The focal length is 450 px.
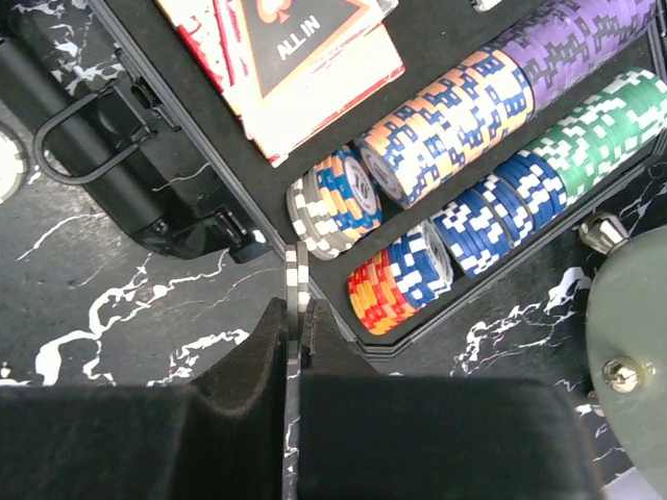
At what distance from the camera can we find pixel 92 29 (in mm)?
193

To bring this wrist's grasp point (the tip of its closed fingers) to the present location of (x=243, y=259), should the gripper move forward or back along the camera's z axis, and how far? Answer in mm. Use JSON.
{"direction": "forward", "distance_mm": 50}

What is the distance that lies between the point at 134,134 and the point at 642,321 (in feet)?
0.956

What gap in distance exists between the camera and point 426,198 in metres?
0.209

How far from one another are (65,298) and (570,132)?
0.261 metres

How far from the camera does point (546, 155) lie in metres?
0.211

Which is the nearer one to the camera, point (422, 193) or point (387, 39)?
point (387, 39)

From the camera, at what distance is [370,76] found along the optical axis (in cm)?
17.3

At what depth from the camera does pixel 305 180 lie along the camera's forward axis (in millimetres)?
188

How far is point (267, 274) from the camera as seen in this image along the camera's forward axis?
0.256 m

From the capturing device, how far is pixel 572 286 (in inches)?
12.97

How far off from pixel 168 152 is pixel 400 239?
0.394 ft

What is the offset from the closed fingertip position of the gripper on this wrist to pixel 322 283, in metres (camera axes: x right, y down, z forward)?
(0.006, -0.003, 0.060)

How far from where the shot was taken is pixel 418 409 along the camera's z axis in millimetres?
32

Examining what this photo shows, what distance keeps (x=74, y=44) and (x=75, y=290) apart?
0.117 meters

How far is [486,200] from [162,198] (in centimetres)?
15.7

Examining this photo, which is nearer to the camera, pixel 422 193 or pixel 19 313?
pixel 422 193

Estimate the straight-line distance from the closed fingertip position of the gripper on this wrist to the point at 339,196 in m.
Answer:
0.056

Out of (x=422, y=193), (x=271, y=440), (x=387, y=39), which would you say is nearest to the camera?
(x=271, y=440)

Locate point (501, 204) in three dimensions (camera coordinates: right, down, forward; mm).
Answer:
(77, -21, 208)

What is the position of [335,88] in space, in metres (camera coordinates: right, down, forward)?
(0.000, -0.060, 0.168)

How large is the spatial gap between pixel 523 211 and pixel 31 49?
0.219m

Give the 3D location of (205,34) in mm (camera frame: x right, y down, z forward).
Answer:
(-44, -74, 154)

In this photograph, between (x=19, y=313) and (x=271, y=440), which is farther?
(x=19, y=313)

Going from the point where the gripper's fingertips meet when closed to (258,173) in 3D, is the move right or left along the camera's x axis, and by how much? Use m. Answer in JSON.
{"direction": "left", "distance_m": 0.019}

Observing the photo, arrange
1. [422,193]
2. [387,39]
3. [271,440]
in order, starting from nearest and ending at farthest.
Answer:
[271,440], [387,39], [422,193]

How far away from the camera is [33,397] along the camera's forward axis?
0.105 feet
